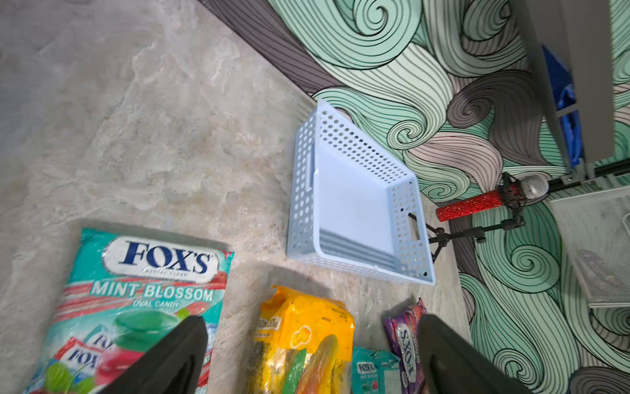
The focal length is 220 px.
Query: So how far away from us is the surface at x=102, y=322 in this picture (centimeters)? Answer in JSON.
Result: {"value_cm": 18}
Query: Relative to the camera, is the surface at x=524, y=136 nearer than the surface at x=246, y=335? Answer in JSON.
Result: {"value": false}
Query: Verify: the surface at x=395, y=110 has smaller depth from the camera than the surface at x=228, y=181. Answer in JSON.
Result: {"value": false}
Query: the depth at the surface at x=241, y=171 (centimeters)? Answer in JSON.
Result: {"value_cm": 33}
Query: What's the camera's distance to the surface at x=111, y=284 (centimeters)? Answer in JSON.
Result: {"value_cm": 19}
